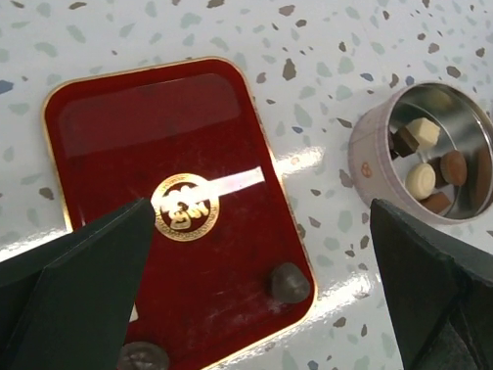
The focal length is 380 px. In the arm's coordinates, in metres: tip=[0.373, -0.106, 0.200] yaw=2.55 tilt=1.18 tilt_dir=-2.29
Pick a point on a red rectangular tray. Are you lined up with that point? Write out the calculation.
Red rectangular tray: pixel (156, 132)
Going straight down, the gripper lands at: (202, 238)
Gap right in the picture ~ -0.046 m
Gap up in the picture ~ 0.087 m
Picture right, in the arm's axes = (cos(yaw), sin(yaw)) = (cos(2.55), sin(2.55)) = (-0.830, 0.558)
Picture up, in the arm's axes = (-sin(yaw), cos(yaw)) = (-0.558, -0.830)
Move = gap right * picture right + gap up * picture up = -0.046 * (-0.830, 0.558) + 0.087 * (-0.558, -0.830) = (-0.010, -0.098) m
New position = tip + move = (0.373, -0.106) + (-0.010, -0.098) = (0.363, -0.204) m
Distance to move = sqrt((-0.010)**2 + (-0.098)**2) = 0.099 m
Lined up (within 0.02 m)? 0.099 >= 0.02, so no
